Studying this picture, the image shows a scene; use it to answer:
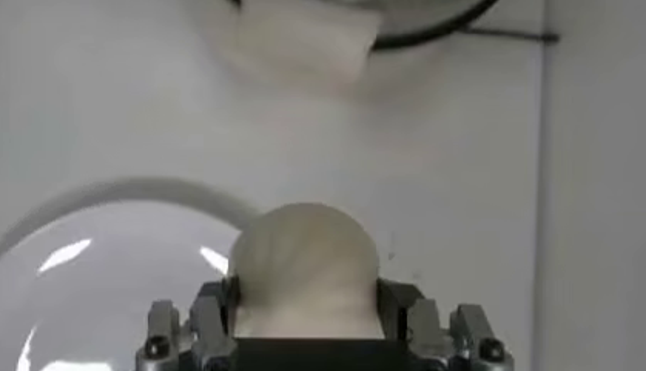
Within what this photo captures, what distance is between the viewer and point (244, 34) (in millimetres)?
304

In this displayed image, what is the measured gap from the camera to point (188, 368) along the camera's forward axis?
15.2 centimetres

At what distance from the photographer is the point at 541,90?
550 mm

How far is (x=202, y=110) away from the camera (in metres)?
0.481

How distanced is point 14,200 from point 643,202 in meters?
0.528

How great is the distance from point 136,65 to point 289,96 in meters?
0.150

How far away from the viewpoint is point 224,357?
0.149 m

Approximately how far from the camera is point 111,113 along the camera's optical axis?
1.522 feet

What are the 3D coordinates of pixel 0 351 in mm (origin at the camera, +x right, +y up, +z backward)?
(-270, -140, -408)

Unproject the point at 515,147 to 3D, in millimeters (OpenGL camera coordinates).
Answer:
(195, 40, -536)

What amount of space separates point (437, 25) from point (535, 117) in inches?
9.14

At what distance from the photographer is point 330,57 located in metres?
0.310

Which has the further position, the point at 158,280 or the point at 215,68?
the point at 215,68

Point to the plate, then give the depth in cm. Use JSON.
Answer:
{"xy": [79, 302], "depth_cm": 42.8}

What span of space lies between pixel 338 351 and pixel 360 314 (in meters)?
0.066

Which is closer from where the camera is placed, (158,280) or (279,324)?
(279,324)

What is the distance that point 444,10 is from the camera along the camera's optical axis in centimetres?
32.8

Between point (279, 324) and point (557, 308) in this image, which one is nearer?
point (279, 324)
